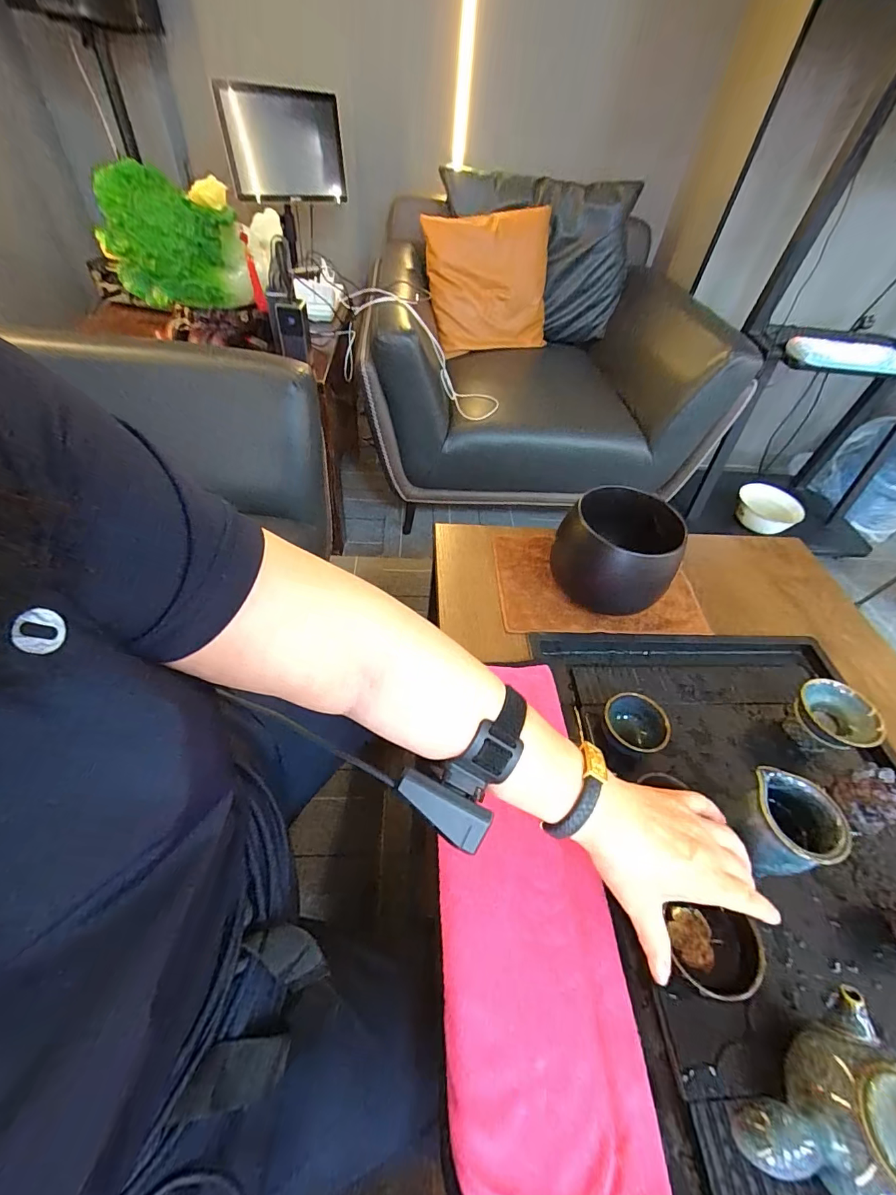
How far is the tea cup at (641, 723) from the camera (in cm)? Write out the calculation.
Endpoints: (603, 723), (670, 723)
Actual size ~ 7.0 cm
Size in the image = 670 - 603 = 67 px
Focal length ~ 440 px
Depth = focal length * actual size / size in the image = 440 * 7.0 / 67 = 46.0 cm
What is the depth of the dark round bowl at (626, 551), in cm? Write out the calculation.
Endpoints: (550, 551), (684, 551)
Actual size ~ 17.0 cm
Size in the image = 684 - 550 = 134 px
Depth = focal length * actual size / size in the image = 440 * 17.0 / 134 = 55.8 cm
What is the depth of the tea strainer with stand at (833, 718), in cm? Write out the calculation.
Endpoints: (782, 723), (884, 723)
Actual size ~ 10.9 cm
Size in the image = 884 - 782 = 102 px
Depth = focal length * actual size / size in the image = 440 * 10.9 / 102 = 47.0 cm
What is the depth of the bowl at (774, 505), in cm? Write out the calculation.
Endpoints: (735, 509), (804, 510)
Actual size ~ 23.0 cm
Size in the image = sqrt((804 - 735)**2 + (510 - 509)**2) = 69 px
Depth = focal length * actual size / size in the image = 440 * 23.0 / 69 = 146.7 cm
